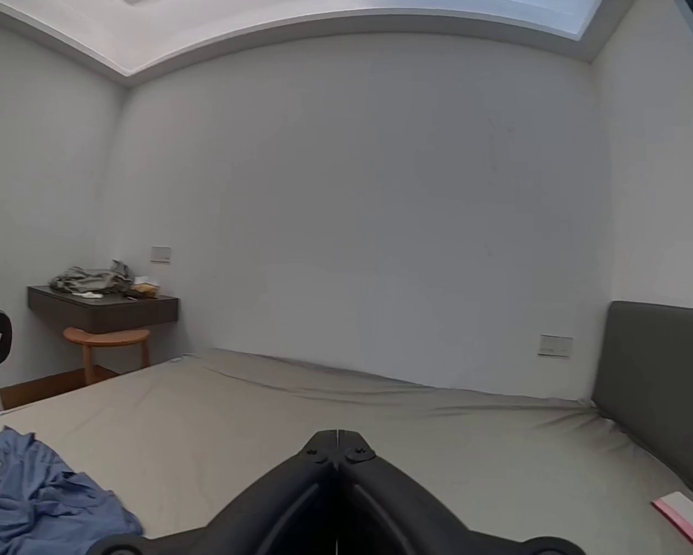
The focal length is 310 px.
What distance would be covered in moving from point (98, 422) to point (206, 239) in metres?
1.167

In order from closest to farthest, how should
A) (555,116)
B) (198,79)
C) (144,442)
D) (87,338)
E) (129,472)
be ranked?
(129,472) < (144,442) < (87,338) < (555,116) < (198,79)

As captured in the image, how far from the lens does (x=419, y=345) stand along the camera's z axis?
53.45 inches

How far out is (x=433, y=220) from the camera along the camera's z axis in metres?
1.360

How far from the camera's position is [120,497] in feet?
1.309

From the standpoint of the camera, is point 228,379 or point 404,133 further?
point 404,133

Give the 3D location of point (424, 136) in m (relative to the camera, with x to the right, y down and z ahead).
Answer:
(0.372, -0.676, 1.374)

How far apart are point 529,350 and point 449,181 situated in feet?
2.803

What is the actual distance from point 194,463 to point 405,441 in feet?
1.922

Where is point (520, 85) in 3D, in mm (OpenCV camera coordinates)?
(896, -1011, 1268)

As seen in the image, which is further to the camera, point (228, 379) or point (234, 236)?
point (234, 236)

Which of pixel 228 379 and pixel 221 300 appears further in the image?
pixel 221 300

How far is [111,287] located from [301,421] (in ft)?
4.638

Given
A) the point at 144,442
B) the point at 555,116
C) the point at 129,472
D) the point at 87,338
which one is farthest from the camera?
the point at 555,116

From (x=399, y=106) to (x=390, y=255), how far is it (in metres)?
0.756

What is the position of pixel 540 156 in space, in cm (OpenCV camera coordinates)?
(92.8, -59.7, 125.1)

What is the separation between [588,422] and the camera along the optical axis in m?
0.915

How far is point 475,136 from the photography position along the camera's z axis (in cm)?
132.2

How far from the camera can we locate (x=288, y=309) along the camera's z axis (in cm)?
150.0

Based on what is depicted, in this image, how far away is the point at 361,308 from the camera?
1.420m

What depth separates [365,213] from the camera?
4.684ft

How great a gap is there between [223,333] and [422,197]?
1226 millimetres

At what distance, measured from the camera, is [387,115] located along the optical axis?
55.64 inches
